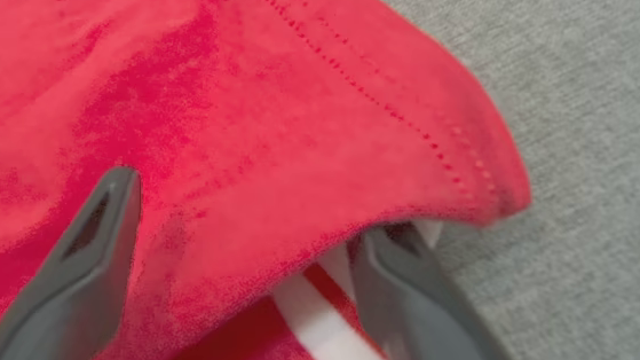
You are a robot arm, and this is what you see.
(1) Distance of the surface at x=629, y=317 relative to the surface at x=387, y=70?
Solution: ~6.1 cm.
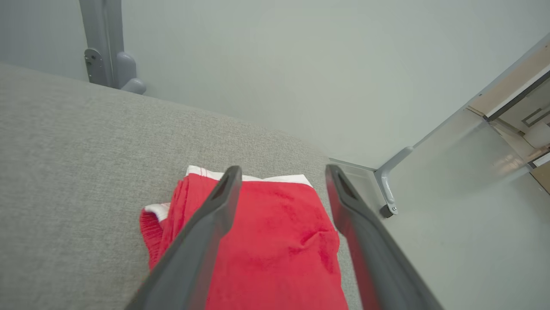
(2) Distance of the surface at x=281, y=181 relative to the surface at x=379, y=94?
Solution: ~57.5 cm.
